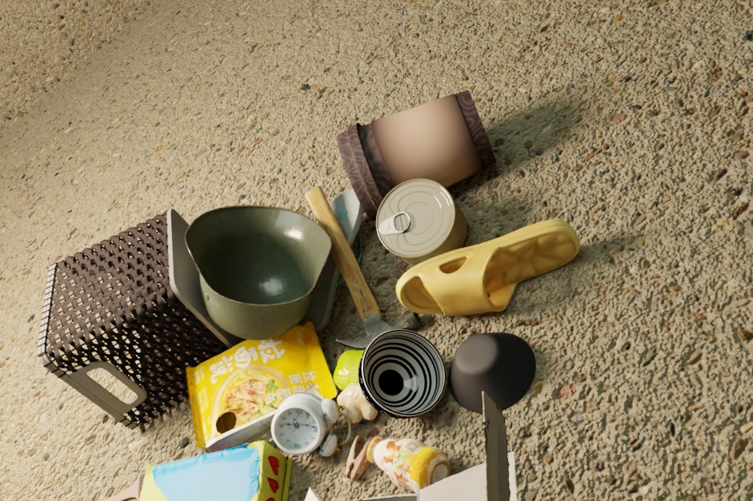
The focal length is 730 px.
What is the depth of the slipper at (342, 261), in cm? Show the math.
Edge pixels: (316, 186), (376, 312)
Real size across the line of sight ≈ 24.0 cm
Apparent size = √((376 − 316)² + (312 − 186)²) = 140 px
Depth = focal length × real size ÷ apparent size = 730 × 24.0 ÷ 140 = 125.1 cm
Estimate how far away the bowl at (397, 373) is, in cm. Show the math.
Edge pixels: (358, 374), (447, 374)
Real size across the line of sight ≈ 12.2 cm
Apparent size = 447 − 358 = 89 px
Depth = focal length × real size ÷ apparent size = 730 × 12.2 ÷ 89 = 100.1 cm
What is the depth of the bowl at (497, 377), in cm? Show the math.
Edge pixels: (449, 372), (535, 372)
Real size across the line of sight ≈ 11.4 cm
Apparent size = 535 − 449 = 86 px
Depth = focal length × real size ÷ apparent size = 730 × 11.4 ÷ 86 = 96.8 cm
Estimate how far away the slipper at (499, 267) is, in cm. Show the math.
Edge pixels: (400, 303), (580, 244)
Real size across the line of sight ≈ 26.4 cm
Apparent size = √((580 − 400)² + (303 − 244)²) = 189 px
Depth = focal length × real size ÷ apparent size = 730 × 26.4 ÷ 189 = 102.0 cm
